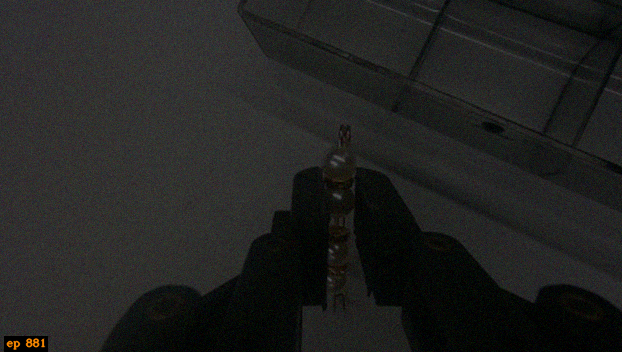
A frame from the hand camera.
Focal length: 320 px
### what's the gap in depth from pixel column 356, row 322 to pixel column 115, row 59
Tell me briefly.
30 millimeters.

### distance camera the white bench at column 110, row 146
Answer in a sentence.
The white bench at column 110, row 146 sits about 161 millimeters away.

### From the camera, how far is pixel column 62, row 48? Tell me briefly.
Roughly 171 millimeters from the viewpoint.

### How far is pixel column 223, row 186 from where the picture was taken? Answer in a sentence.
Pixel column 223, row 186 sits about 150 millimeters away.

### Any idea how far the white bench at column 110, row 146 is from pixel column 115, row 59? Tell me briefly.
Just about 47 millimeters.

